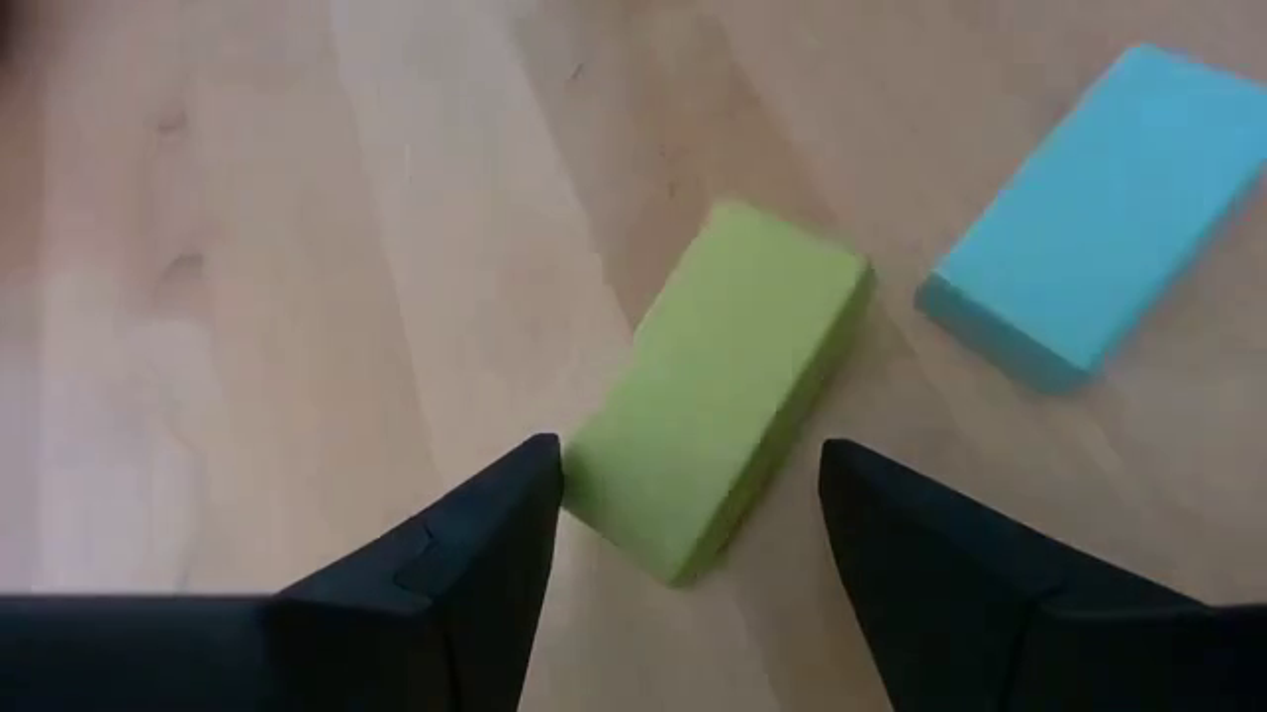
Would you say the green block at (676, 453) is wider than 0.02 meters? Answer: yes
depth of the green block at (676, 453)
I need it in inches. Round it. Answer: 4 inches
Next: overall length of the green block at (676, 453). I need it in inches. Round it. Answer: 2 inches
